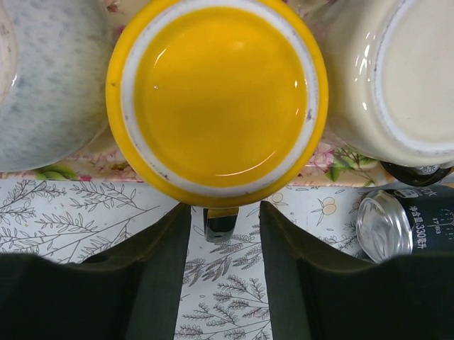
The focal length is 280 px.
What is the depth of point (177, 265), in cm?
10.7
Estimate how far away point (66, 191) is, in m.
0.19
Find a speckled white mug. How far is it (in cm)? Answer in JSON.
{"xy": [55, 42], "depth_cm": 9.4}
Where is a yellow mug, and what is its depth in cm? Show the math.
Pixel: (218, 84)
Opposite edges: (135, 169), (299, 18)
Size in pixels = sqrt((299 - 135)^2 + (169 - 18)^2) = 223 px
Physical size: about 7.8 cm
Distance = focal length * physical size / size in pixels = 280 * 7.8 / 223 = 9.8 cm
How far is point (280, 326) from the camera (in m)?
0.09
